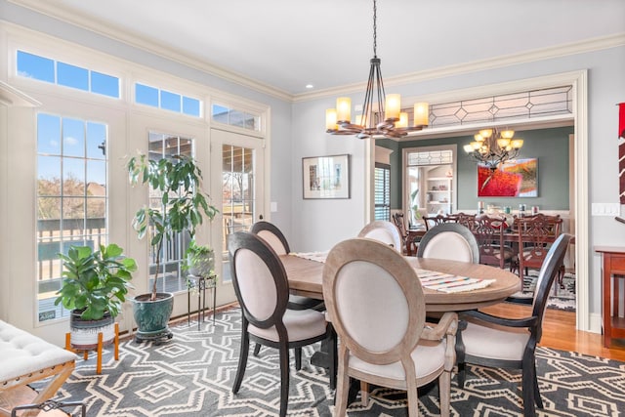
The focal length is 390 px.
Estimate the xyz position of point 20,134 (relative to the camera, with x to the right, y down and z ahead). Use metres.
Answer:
(-2.07, -0.53, 2.75)

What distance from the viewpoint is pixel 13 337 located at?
2086 mm

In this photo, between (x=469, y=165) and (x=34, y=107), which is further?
(x=469, y=165)

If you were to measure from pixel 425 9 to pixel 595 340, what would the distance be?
310cm

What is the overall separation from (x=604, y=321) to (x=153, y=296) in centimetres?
378

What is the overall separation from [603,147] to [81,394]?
4529 mm

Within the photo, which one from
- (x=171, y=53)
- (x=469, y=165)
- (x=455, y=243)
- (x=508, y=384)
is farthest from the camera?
(x=469, y=165)

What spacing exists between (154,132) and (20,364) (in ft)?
7.82

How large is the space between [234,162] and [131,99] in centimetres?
136

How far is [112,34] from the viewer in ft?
10.7

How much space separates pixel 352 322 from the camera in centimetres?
173

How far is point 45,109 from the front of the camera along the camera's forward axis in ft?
9.50

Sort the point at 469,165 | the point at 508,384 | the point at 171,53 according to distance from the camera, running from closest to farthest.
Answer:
the point at 508,384
the point at 171,53
the point at 469,165

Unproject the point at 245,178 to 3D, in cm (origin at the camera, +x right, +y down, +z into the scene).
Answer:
(-81, -37, 469)

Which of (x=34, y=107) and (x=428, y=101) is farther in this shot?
(x=428, y=101)

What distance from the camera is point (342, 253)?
165 cm

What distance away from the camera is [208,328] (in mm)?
3594

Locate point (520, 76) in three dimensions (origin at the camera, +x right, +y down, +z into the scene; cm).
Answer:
(208, -132, 388)

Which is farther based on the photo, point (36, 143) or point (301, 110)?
point (301, 110)

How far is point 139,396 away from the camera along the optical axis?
7.68 ft

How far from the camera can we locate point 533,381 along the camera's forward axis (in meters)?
2.13

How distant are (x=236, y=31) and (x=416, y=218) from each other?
6.45 meters

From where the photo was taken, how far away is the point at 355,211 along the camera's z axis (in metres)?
4.91
